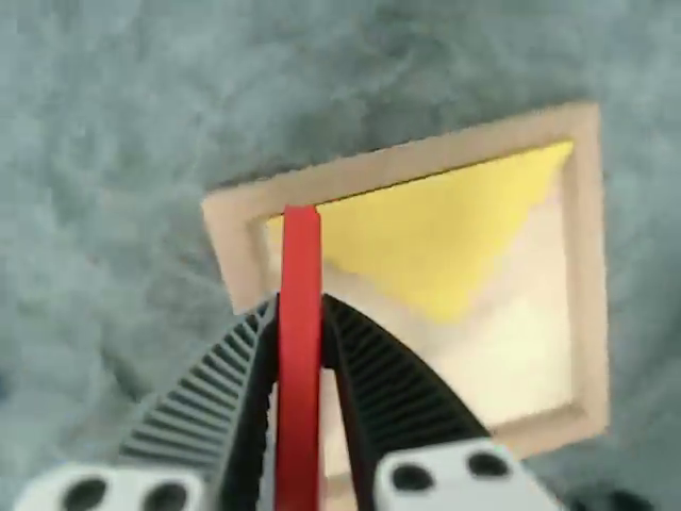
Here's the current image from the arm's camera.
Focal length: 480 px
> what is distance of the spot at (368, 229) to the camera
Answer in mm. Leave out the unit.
137
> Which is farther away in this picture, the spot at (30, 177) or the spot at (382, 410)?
spot at (30, 177)
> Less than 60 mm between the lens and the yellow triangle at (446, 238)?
No
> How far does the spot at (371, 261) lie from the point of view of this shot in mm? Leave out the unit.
141
